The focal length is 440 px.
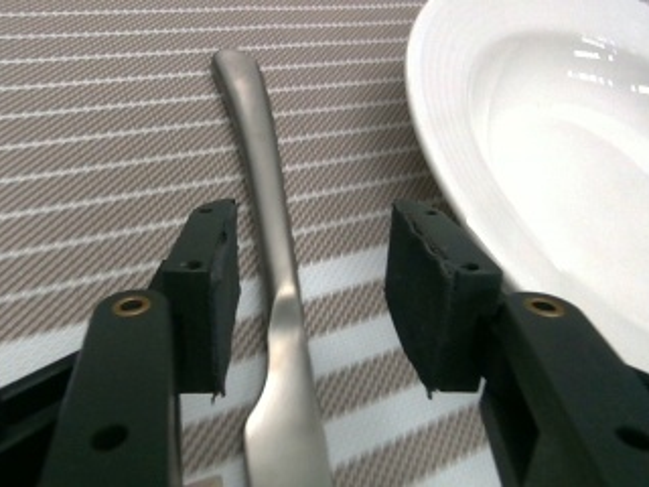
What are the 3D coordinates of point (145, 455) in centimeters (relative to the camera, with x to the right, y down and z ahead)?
(-2.0, 2.4, 4.7)

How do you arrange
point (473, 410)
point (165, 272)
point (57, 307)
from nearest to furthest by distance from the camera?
point (165, 272) < point (57, 307) < point (473, 410)

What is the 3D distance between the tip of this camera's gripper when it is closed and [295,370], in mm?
43

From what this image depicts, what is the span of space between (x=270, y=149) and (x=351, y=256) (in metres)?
0.048

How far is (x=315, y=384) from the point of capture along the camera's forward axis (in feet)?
0.407

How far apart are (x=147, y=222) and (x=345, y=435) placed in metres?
0.085

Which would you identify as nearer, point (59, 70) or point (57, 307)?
point (57, 307)

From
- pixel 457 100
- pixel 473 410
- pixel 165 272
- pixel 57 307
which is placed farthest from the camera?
pixel 457 100

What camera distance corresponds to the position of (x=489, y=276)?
0.258 ft

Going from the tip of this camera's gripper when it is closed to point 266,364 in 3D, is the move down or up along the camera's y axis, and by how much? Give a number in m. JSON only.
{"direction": "down", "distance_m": 0.039}

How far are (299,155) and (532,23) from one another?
12.6cm

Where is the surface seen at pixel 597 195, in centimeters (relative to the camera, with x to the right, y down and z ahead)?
(11.2, -2.0, 19.2)

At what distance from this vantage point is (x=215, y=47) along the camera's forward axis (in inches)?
7.04

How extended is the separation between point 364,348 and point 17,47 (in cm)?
16.0

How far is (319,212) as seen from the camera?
0.154m

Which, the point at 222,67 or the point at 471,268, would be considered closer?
the point at 471,268

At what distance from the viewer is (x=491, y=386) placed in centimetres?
7.9

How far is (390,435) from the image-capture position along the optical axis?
0.124 m

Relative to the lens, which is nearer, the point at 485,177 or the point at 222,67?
the point at 485,177

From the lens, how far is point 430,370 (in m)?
0.085

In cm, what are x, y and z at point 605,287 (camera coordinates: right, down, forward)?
(10.1, 1.6, 16.8)

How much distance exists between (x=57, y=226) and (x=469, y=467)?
13.7 centimetres

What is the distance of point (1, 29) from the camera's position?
0.494ft

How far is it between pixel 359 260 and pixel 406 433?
0.054 meters

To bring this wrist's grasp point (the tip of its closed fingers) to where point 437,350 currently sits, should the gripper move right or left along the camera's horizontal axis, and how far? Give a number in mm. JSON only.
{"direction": "right", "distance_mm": 25}

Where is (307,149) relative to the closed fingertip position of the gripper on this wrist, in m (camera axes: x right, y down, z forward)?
(-0.002, -0.031, 0.059)

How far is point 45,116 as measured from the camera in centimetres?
13.9
